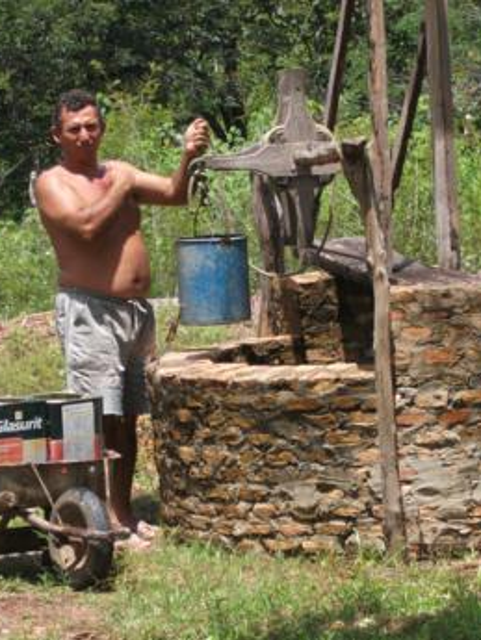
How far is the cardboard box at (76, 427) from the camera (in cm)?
872.7
